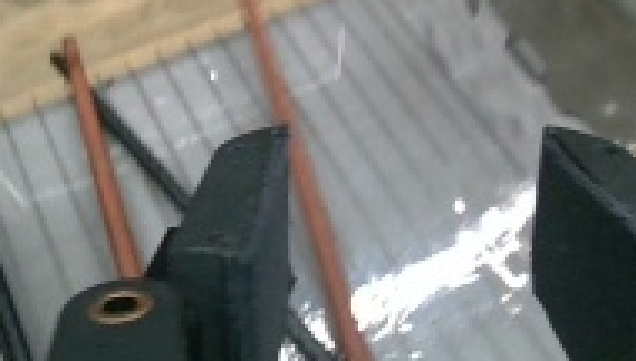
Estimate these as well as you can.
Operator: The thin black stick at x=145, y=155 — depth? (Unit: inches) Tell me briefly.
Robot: Approximately 8.6 inches.
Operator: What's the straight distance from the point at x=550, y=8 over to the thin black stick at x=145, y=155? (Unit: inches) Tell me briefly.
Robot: My estimate is 4.8 inches.
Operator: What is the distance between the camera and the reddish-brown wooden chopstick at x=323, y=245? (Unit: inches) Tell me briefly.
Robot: It's 8.1 inches away.
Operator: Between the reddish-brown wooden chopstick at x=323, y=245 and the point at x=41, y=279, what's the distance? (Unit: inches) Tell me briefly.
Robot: Just about 3.0 inches.
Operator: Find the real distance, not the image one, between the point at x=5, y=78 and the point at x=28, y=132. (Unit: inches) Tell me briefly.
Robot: Approximately 0.8 inches.
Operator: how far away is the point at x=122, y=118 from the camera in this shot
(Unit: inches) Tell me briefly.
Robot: The camera is 8.9 inches from the point at x=122, y=118.
